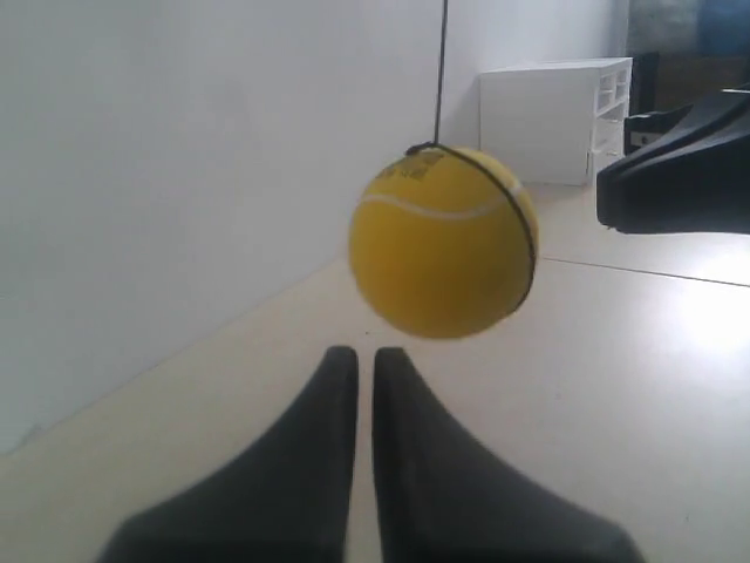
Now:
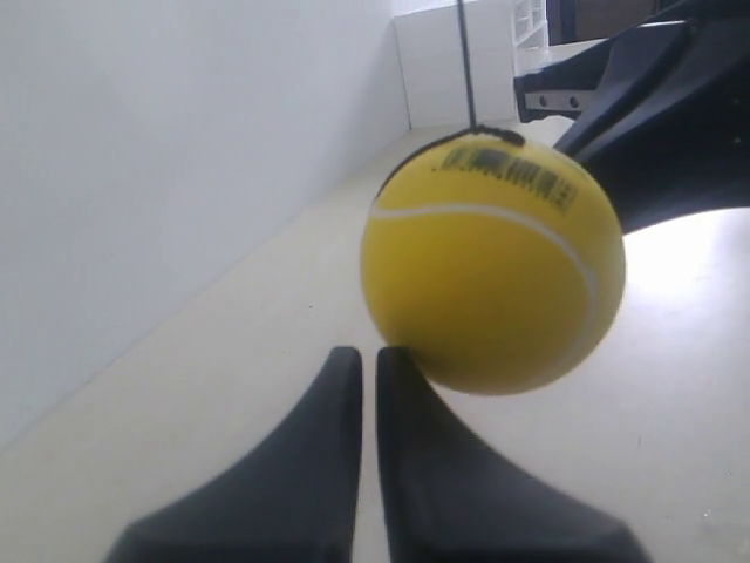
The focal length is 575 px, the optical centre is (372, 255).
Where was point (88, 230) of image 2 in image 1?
[181, 232]
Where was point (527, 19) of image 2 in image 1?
[611, 92]
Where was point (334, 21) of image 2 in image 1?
[425, 72]
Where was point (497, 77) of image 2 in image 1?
[574, 145]
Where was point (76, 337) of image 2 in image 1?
[153, 328]
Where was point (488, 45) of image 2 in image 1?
[569, 112]
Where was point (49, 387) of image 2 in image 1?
[122, 371]
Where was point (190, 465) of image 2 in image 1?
hidden
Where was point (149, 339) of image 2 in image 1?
[215, 342]
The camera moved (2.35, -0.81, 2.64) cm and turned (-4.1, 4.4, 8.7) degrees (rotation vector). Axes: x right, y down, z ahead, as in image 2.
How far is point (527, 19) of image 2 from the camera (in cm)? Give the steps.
In image 1: (611, 92)
Lens distortion: small
With the camera's turn undone = (611, 92) rotated by (4.1, -4.4, -8.7) degrees = (536, 20)
Disparity in x = 536 - 527 = 9 px, too small to triangulate
Estimated depth ~ 117.9 cm
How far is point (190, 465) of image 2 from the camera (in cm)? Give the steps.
In image 1: hidden, so can't triangulate
Estimated depth ~ 43.3 cm
